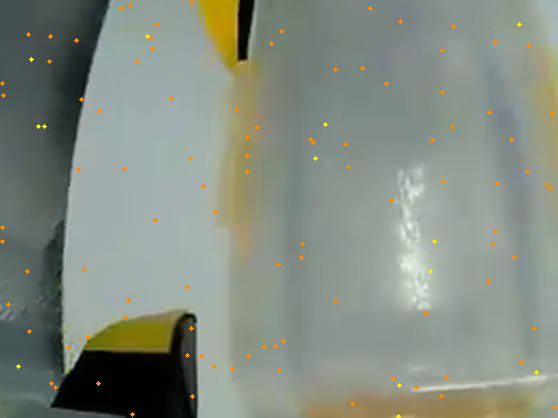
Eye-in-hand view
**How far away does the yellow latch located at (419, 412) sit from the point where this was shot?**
17.2 cm

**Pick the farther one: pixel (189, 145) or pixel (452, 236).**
Pixel (189, 145)

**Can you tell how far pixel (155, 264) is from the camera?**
22.7 cm

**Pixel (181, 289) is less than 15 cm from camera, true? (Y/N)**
N

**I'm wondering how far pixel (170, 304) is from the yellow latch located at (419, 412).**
12.5 cm

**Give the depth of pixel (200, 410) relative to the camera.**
20.0 cm

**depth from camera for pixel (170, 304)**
21.8 cm

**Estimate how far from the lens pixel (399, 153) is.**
20.5 cm

